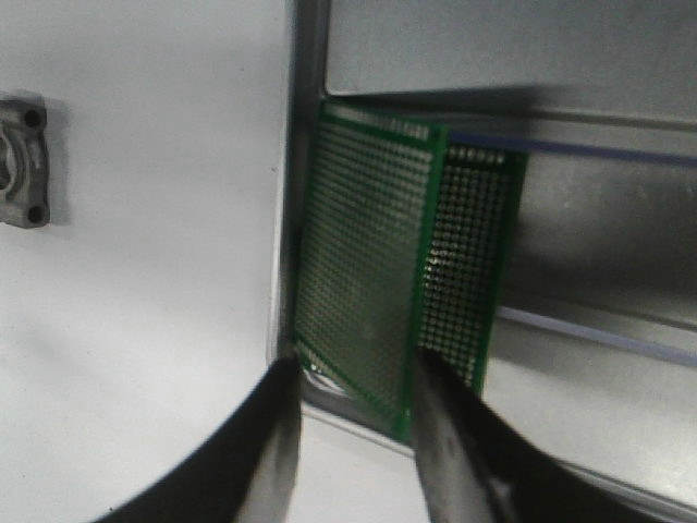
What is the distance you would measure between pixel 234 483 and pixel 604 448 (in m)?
0.108

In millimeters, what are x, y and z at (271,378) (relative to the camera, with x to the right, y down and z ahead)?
(-14, 25, 102)

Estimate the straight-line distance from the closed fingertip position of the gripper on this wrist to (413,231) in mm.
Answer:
43

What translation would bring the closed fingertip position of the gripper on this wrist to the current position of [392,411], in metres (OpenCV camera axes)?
(0.010, 0.011, 0.025)

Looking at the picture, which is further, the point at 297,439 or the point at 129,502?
the point at 297,439

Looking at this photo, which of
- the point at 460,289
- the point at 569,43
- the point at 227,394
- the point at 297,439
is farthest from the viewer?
the point at 227,394

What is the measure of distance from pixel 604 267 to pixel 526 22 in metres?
0.062

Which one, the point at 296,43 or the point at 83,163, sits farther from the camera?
the point at 83,163

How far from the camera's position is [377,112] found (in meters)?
0.146

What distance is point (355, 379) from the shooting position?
0.503 ft

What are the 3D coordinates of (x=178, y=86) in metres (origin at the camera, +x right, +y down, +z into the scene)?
(-0.059, -0.058, 0.192)

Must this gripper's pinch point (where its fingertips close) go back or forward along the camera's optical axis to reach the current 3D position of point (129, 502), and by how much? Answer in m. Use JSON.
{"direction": "back", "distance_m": 0.051}

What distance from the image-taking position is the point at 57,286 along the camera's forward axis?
0.814 ft

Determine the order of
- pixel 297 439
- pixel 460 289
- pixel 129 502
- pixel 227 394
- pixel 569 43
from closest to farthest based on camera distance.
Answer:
pixel 129 502 < pixel 297 439 < pixel 569 43 < pixel 460 289 < pixel 227 394

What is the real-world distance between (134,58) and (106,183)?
52 millimetres

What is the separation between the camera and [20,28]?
0.231 metres

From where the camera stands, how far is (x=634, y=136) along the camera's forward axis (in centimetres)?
12.3

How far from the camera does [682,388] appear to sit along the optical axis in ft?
0.418

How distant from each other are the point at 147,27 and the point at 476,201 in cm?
13.5

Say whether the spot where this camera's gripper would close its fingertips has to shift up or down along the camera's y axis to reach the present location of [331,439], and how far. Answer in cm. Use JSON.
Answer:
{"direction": "down", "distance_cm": 3.4}

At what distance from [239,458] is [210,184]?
0.431 feet

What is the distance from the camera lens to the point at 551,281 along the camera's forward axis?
0.138 m

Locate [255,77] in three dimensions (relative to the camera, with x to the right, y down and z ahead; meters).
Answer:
(-0.029, -0.056, 0.175)

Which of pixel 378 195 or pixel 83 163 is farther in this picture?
pixel 83 163

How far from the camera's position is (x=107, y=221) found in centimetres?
22.3

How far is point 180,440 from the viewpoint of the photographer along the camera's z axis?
0.735 feet

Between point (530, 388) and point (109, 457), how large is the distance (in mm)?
200
